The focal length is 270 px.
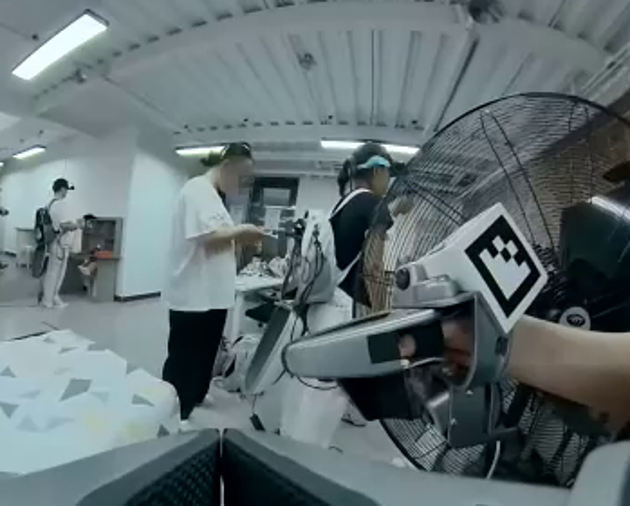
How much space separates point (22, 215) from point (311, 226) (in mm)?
6390

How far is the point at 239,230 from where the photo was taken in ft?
4.548

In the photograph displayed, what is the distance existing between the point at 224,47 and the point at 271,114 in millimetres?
1395

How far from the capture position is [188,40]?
6.206 ft

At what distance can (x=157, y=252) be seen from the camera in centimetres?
413.2

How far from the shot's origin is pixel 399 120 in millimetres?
3494

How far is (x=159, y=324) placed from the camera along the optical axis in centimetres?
289.7

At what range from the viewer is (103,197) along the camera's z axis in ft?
11.251

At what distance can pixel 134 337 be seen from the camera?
7.577 feet

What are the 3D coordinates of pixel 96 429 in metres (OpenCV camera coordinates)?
(-0.417, 0.358, 0.354)

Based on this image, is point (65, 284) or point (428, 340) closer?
point (428, 340)

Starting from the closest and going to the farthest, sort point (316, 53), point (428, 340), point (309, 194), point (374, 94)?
point (428, 340) → point (316, 53) → point (374, 94) → point (309, 194)

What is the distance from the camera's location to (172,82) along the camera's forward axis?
268.5 centimetres

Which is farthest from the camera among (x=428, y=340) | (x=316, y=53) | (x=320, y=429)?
(x=316, y=53)

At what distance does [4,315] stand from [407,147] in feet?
17.034

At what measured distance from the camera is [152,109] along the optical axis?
3231 mm

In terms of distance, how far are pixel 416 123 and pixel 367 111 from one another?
0.651 m

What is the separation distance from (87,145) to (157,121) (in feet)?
4.590

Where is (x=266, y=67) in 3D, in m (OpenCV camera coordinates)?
(-0.374, -1.904, 2.576)

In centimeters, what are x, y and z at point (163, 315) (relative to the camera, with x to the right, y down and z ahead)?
(-206.2, 84.9, 328.5)

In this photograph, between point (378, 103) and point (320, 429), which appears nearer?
point (320, 429)

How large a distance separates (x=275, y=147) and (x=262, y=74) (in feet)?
6.002

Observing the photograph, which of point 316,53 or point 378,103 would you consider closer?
point 316,53
